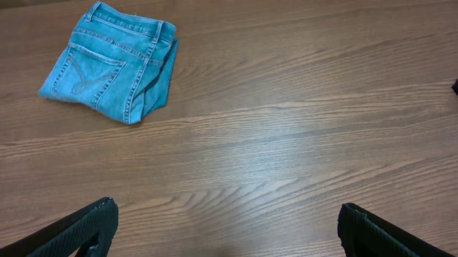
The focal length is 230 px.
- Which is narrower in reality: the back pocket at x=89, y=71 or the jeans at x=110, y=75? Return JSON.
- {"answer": "back pocket"}
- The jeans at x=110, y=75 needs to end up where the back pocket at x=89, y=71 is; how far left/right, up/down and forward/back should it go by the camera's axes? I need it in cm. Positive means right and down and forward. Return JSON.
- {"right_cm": -5.1, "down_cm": -1.2, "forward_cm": 1.2}
